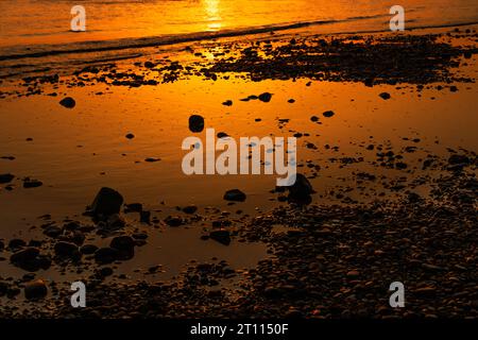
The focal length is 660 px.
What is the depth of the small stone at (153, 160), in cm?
1370.3
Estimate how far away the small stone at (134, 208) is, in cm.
1083.2
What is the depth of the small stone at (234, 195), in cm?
1142.2
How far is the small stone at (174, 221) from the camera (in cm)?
1046.1
